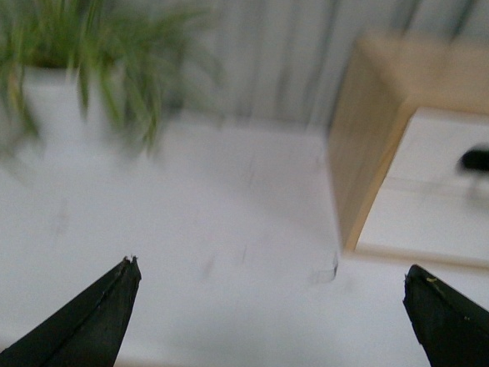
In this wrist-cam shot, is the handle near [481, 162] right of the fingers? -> yes
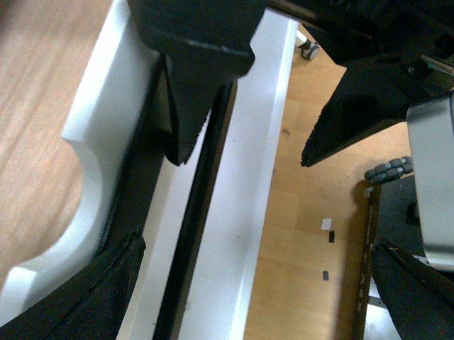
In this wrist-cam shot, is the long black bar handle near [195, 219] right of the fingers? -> no
